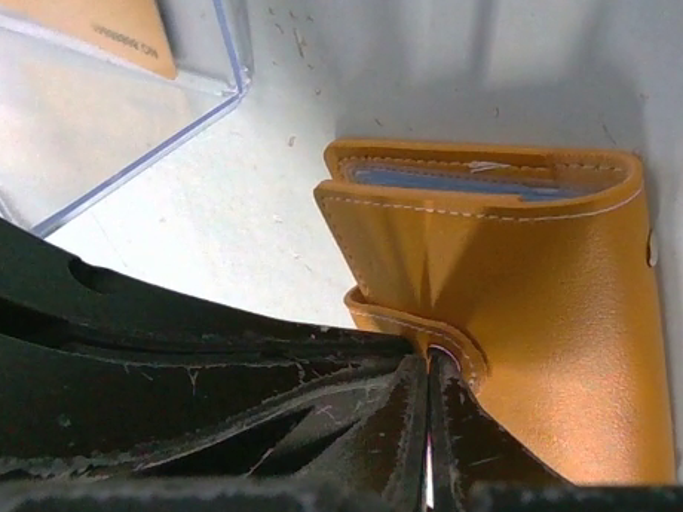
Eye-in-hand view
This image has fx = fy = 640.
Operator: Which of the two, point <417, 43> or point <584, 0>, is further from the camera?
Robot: Point <417, 43> is farther.
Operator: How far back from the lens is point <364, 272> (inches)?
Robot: About 6.0 inches.
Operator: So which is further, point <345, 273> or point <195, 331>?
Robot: The more distant is point <345, 273>.
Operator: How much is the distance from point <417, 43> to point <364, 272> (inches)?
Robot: Somewhere around 2.2 inches.
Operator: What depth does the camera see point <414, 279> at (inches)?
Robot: Somewhere near 5.4 inches.
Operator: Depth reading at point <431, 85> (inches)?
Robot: I'd say 4.9 inches.
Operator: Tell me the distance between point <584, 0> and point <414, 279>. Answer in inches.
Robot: About 2.6 inches.
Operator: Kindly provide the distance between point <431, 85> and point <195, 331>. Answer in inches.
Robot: Just about 2.5 inches.
